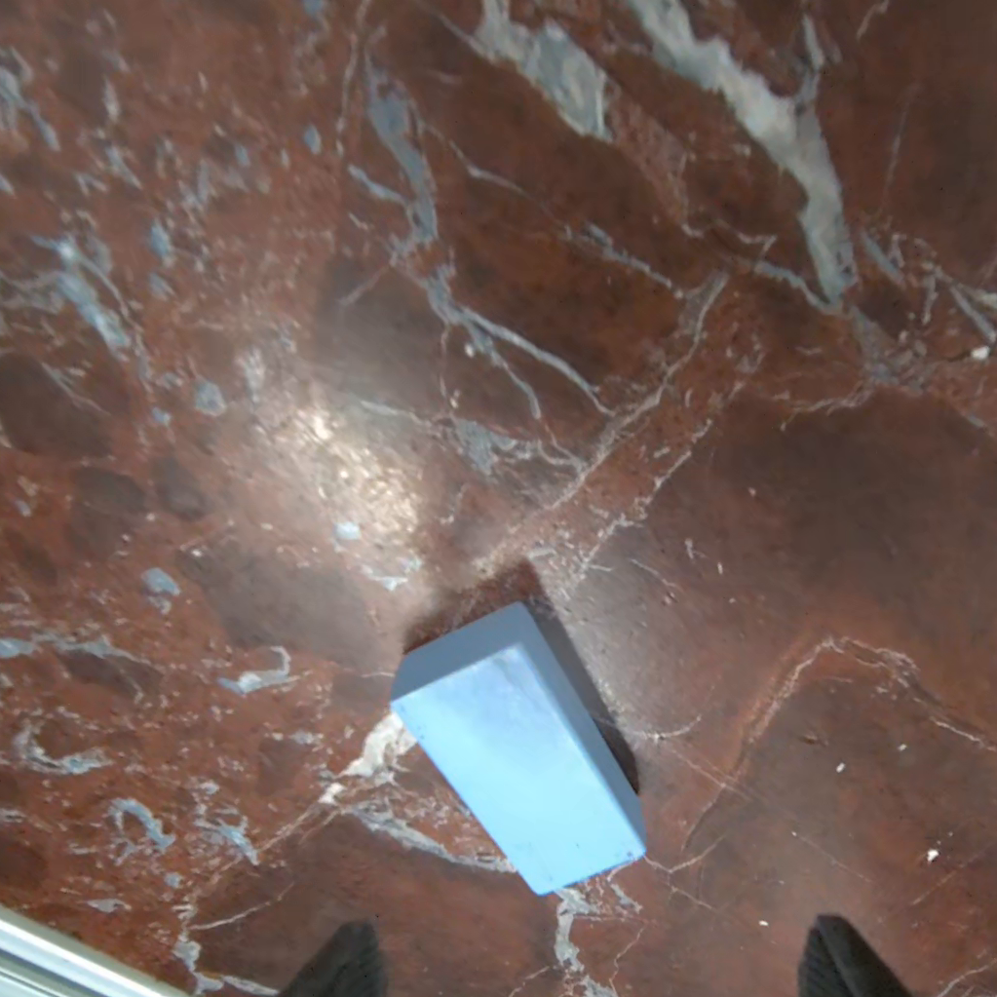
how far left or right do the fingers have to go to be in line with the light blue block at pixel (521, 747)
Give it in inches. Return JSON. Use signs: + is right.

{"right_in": -0.6}

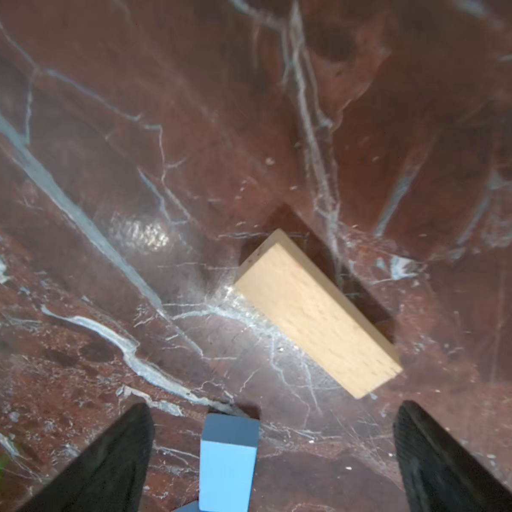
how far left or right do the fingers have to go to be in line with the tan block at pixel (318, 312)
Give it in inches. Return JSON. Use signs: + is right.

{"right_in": 0.7}

